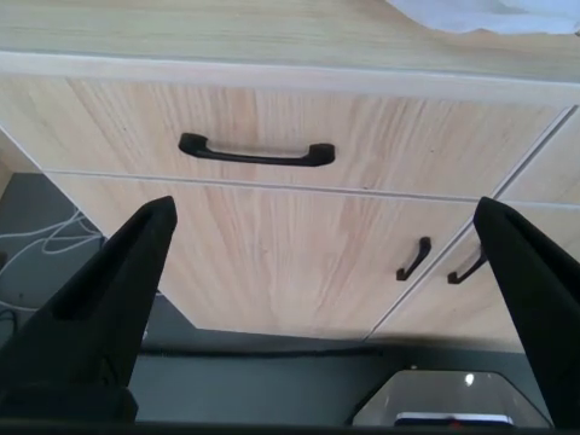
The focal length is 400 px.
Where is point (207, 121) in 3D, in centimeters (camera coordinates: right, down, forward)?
(-6.5, -7.6, 31.8)

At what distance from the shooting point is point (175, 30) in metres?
0.270

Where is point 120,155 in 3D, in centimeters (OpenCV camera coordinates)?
(-15.4, -5.6, 36.6)

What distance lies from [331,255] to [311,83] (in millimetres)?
299

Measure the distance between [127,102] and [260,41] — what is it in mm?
113

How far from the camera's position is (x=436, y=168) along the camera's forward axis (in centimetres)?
34.8

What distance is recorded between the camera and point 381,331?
90.8 centimetres

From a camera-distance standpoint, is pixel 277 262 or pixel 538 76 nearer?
pixel 538 76

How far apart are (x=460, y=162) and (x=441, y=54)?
0.350 ft

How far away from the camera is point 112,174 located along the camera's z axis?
1.300ft

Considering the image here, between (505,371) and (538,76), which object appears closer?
(538,76)

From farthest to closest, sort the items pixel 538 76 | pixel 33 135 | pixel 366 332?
pixel 366 332 > pixel 33 135 > pixel 538 76

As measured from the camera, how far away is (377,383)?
3.276 ft

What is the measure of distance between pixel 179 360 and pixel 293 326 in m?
0.320

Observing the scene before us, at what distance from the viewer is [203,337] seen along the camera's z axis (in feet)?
3.395

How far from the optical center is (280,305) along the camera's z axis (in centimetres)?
76.1

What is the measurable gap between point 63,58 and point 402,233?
0.366 meters

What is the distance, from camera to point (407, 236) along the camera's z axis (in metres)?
0.471

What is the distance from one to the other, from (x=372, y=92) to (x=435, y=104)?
4.6 centimetres

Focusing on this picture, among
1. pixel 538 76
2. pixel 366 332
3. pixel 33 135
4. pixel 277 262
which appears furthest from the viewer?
pixel 366 332

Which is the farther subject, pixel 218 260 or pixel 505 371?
pixel 505 371

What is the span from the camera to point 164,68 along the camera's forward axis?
26.9 cm

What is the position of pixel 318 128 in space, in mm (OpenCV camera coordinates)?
(22, -70, 315)
